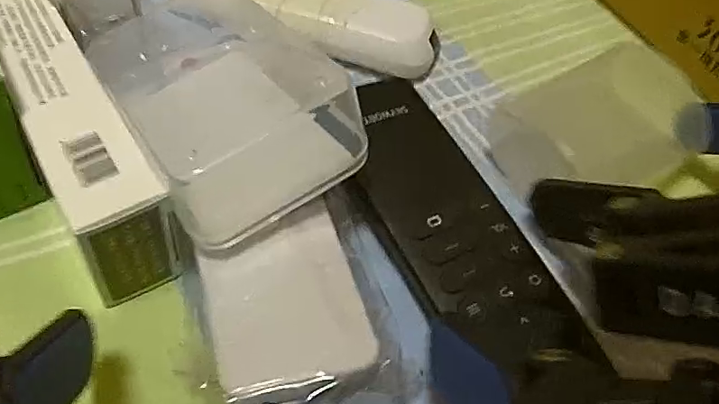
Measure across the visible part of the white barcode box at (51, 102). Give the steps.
True size ≈ 2.6 cm
Endpoints: (20, 118), (97, 79)
Size in pixels = √((97 − 20)² + (118 − 79)²) = 86 px
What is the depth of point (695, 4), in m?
0.24
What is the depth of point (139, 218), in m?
0.17
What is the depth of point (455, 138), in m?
0.23
